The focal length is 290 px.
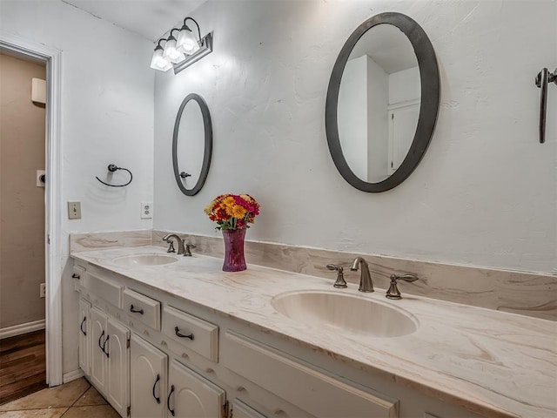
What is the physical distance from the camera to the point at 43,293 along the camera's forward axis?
256 cm

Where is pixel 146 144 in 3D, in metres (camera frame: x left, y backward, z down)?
(1.03, -2.29, -0.51)

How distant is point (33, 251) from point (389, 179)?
2.96 metres

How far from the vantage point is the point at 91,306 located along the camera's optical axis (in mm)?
1717

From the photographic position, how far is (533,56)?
83 cm

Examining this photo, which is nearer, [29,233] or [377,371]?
[377,371]

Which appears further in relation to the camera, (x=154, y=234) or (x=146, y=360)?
(x=154, y=234)

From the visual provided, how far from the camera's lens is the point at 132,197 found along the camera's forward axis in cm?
221

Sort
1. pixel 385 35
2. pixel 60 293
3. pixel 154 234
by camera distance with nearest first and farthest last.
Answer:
pixel 385 35 < pixel 60 293 < pixel 154 234

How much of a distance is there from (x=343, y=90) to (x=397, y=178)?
0.44 meters

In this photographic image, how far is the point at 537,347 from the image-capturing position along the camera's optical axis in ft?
2.14

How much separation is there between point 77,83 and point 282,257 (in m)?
1.79

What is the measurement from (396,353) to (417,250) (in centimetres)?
50

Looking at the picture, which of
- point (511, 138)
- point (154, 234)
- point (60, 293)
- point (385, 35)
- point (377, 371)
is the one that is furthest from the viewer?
point (154, 234)

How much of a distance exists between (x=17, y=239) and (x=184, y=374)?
2364 mm

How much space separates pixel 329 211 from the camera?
4.17 feet

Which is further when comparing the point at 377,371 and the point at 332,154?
the point at 332,154

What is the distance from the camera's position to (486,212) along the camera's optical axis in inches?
35.6

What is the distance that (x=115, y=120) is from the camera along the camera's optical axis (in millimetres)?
2115

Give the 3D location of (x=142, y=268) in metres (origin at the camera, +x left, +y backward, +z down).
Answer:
(0.67, -1.45, 0.30)

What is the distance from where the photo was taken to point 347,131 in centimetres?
121

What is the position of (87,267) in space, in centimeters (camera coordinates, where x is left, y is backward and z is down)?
(112, -171, 34)

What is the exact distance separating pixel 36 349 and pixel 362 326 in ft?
8.32
